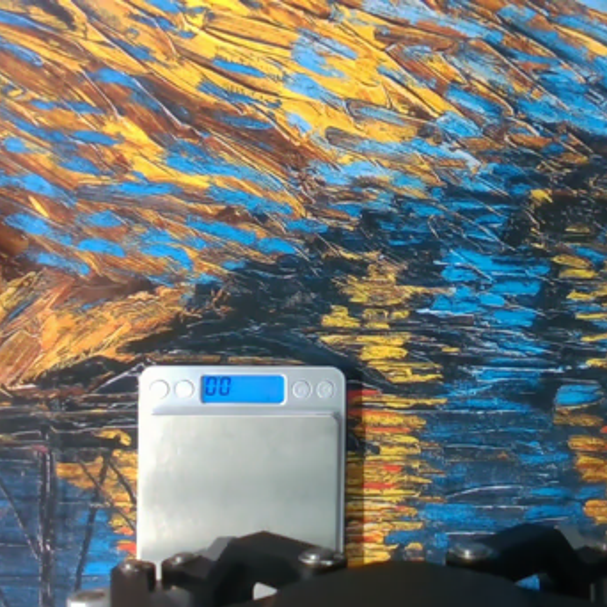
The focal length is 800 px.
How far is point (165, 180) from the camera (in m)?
0.422
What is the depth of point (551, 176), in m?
0.426
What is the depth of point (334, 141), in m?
0.424
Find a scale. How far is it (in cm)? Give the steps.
Position in the image: (240, 453)
Endpoints: (139, 464), (343, 464)
Span in the image = 343 - 139 = 204 px
True span ≈ 10.3 cm
Depth = focal length * true span / span in the image = 800 * 10.3 / 204 = 40.4 cm
